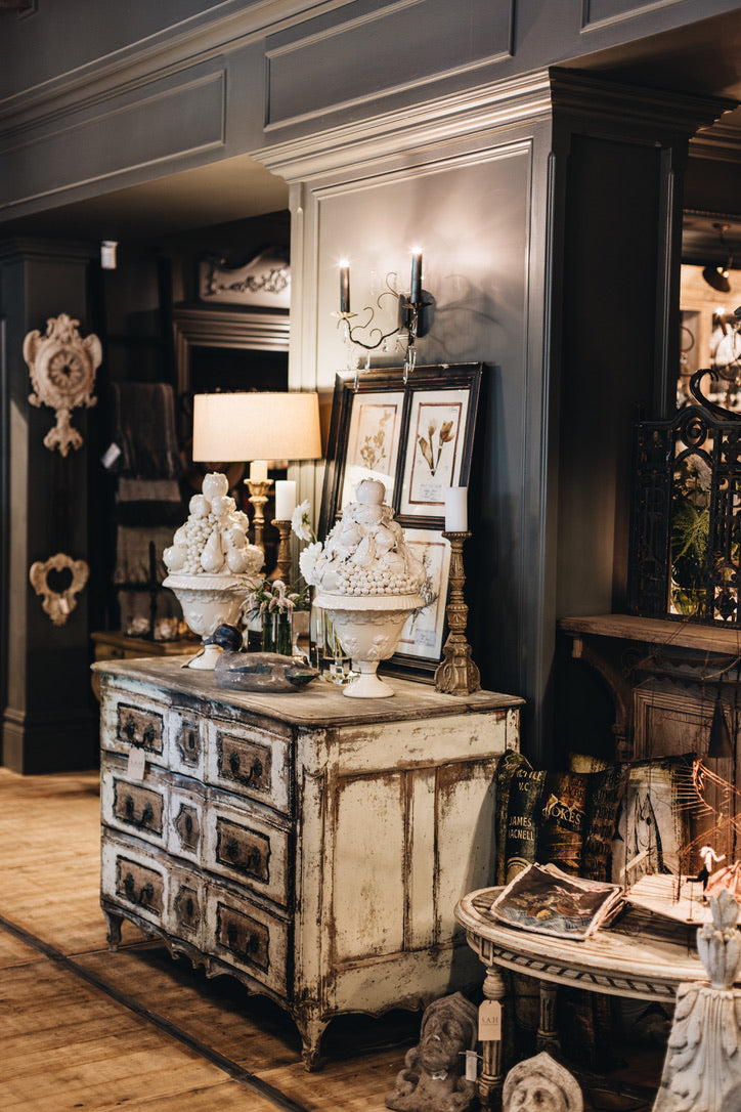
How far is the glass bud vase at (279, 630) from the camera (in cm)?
409.0
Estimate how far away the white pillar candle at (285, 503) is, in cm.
447.3
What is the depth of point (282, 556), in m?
4.54
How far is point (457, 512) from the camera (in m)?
3.73
